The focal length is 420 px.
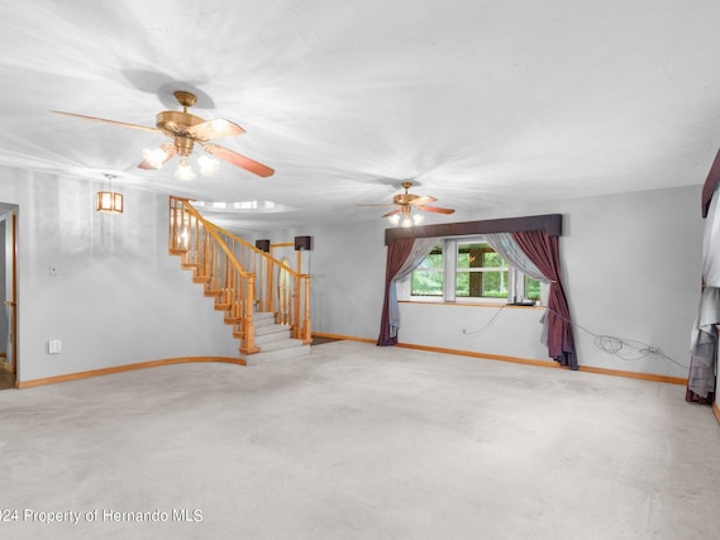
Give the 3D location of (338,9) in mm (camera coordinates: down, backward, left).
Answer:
(-1080, -1729, 87)

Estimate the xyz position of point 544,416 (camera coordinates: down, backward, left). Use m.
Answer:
(1.31, -3.64, -1.65)

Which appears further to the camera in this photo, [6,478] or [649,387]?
[649,387]

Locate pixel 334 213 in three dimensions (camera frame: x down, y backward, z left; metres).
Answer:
(-0.95, -6.95, 0.41)

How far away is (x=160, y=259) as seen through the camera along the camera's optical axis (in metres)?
5.75

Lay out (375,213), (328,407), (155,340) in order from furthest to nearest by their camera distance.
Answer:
1. (375,213)
2. (155,340)
3. (328,407)

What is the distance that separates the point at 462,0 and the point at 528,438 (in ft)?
9.67

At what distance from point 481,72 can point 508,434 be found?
262 centimetres

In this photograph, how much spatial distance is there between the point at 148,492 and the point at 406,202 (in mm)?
3385

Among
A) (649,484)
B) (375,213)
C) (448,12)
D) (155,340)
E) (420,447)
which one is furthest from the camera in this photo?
(375,213)

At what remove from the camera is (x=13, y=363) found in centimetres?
532

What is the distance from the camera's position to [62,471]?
2650mm

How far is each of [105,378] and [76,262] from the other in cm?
140

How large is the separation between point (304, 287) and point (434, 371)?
104 inches

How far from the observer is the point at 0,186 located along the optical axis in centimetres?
445

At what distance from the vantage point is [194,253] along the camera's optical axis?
6.13m

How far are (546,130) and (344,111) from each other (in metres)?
1.51

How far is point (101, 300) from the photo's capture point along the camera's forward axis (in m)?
5.20

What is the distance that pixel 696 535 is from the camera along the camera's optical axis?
1959 mm

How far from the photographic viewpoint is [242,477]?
8.39ft

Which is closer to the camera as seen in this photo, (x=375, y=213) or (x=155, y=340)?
(x=155, y=340)

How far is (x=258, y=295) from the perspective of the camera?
9022mm

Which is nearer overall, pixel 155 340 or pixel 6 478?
pixel 6 478
